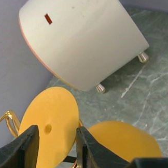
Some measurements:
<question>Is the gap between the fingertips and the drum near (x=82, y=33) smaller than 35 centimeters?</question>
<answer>Yes.</answer>
